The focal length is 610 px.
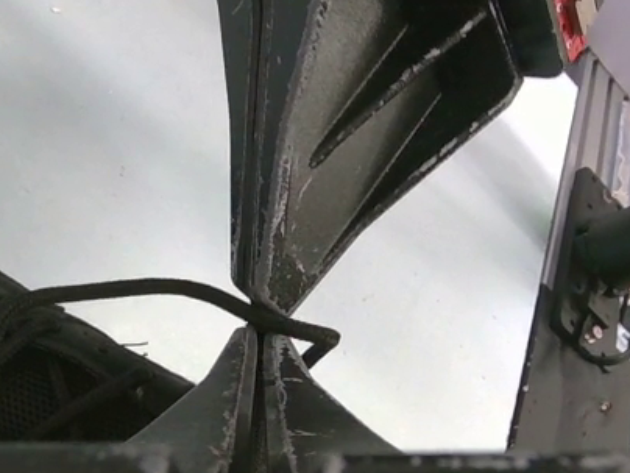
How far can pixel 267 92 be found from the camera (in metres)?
0.124

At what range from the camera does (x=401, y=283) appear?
38.5cm

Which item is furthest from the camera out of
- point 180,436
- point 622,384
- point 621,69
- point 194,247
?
point 621,69

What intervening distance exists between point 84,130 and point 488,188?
0.318 meters

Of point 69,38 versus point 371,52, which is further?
point 69,38

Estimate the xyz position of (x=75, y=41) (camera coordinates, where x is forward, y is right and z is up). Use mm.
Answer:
(305, -121, 99)

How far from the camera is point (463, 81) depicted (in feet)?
0.490

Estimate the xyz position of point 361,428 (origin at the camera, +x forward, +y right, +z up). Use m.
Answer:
(0.087, 0.007, -0.028)

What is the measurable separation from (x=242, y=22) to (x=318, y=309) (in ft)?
0.737

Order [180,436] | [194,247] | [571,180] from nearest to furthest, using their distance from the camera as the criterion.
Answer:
[180,436], [194,247], [571,180]

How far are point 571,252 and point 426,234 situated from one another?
16.1 cm

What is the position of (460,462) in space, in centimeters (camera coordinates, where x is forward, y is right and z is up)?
(3.4, 0.8, -1.3)

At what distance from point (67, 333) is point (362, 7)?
0.112 metres

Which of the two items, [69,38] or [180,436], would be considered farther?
[69,38]

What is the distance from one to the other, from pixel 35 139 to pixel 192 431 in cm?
22.9

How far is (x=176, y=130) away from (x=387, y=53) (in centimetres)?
20.6

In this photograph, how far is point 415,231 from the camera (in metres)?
0.414

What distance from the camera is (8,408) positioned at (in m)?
0.148

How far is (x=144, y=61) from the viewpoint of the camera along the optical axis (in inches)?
12.88

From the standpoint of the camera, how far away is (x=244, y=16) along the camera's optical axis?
127 mm

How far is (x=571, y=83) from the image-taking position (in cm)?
67.2

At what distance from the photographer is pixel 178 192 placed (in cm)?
30.8
